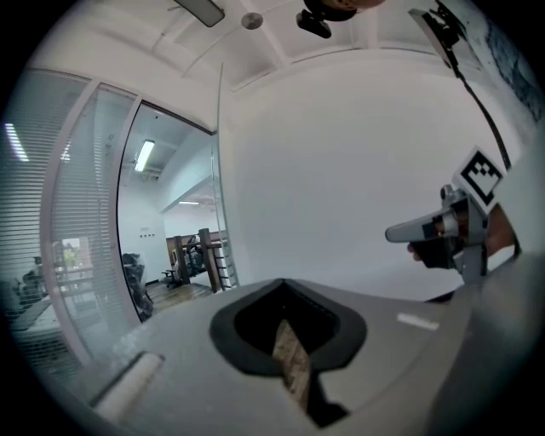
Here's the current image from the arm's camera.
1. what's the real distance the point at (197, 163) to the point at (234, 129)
1.09 meters.
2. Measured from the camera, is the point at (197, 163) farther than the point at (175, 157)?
No.
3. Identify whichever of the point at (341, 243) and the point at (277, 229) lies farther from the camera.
The point at (277, 229).
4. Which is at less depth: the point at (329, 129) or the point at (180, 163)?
The point at (329, 129).
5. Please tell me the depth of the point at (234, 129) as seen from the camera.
1.43 meters.
